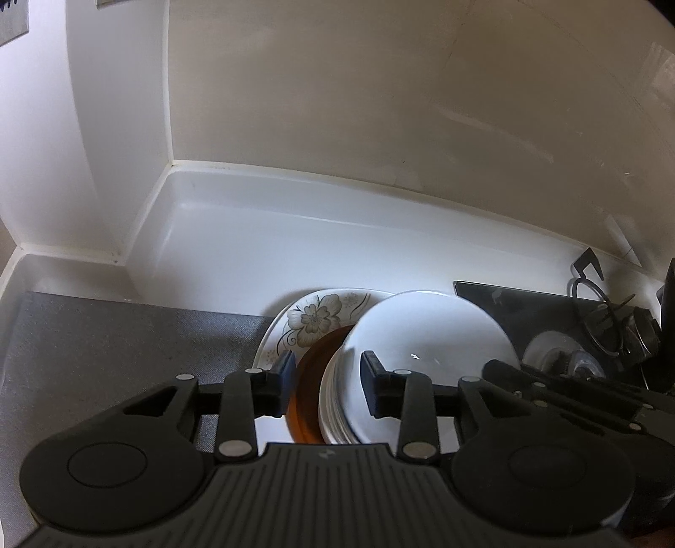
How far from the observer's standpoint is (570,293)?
425 mm

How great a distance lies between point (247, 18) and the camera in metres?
0.196

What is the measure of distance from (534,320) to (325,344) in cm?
30.1

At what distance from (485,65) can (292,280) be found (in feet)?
0.998

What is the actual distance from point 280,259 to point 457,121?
247 mm

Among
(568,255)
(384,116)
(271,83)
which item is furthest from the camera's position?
(568,255)

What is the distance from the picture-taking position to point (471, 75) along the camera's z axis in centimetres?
24.2

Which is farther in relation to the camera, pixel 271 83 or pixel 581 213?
pixel 581 213

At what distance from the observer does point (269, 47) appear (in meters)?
0.224

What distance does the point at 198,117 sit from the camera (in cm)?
27.6

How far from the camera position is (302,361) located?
9.41 inches

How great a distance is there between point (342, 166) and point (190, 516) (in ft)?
1.144

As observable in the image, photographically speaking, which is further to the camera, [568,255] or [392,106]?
[568,255]

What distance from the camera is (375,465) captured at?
0.054 metres

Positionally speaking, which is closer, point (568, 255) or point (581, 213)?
point (581, 213)

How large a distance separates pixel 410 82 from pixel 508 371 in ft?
0.880

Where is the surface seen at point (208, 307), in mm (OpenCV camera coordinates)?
(-118, 28, 278)

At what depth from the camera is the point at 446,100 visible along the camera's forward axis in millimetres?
269

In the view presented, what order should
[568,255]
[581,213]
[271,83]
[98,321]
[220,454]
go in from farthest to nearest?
[568,255] > [581,213] > [271,83] > [98,321] > [220,454]

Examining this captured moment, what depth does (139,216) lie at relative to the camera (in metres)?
0.257

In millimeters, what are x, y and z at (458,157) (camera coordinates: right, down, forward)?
(148, -143, 326)

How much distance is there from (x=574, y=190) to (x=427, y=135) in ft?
0.874

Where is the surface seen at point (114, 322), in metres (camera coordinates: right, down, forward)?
(-0.201, 0.041, 0.233)
